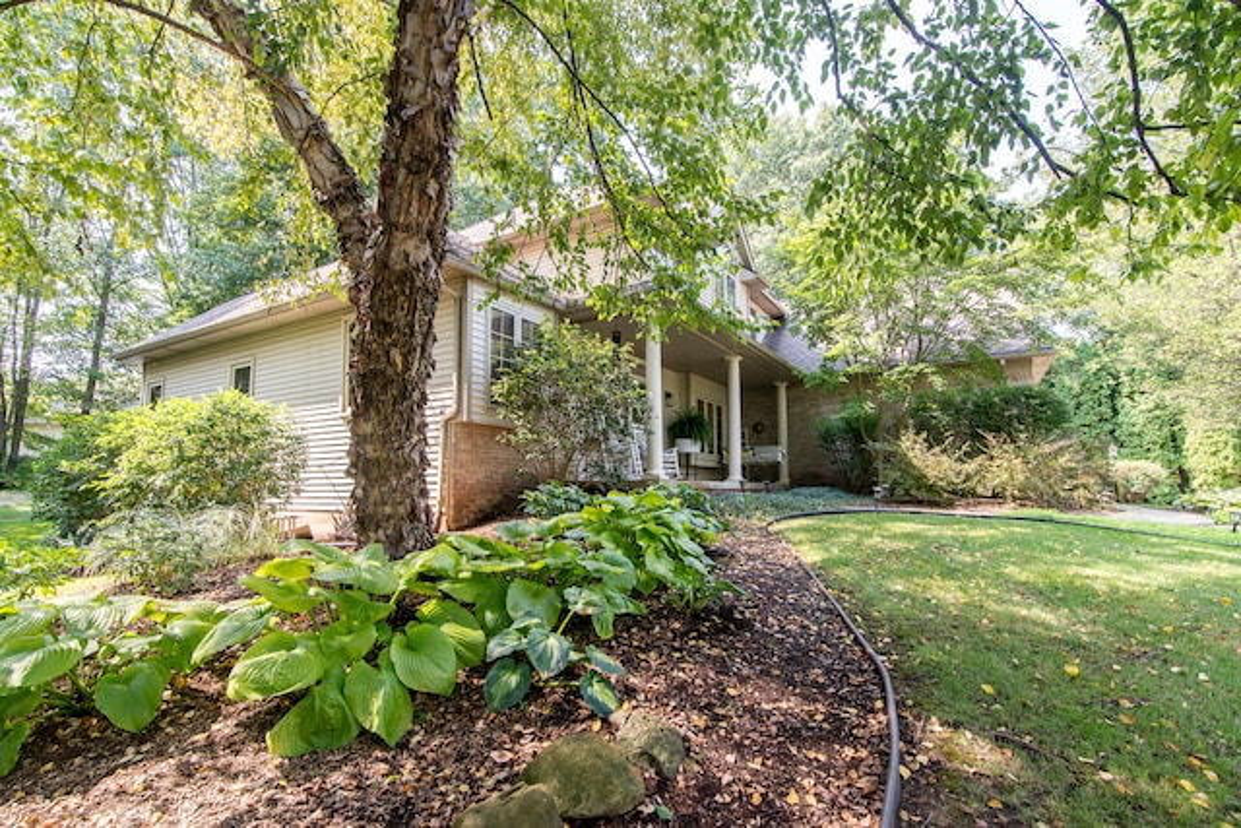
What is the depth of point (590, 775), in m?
1.683
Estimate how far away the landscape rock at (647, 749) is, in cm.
190.6
